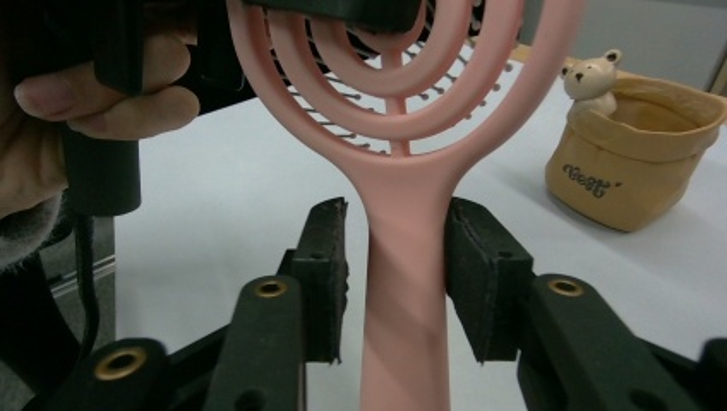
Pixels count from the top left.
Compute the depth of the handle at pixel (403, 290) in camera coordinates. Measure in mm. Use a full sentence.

The handle at pixel (403, 290) has a depth from the camera of 87 mm.

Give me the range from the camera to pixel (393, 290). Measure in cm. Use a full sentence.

From where the picture was taken, pixel (393, 290) is about 9 cm away.

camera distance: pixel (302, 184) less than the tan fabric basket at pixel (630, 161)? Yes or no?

no

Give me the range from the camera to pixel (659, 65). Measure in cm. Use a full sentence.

Relative to the camera, pixel (659, 65) sits at a depth of 123 cm.

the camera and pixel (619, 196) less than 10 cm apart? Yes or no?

no

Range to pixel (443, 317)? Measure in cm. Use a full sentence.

Measured from the camera, pixel (443, 317) is 9 cm away.

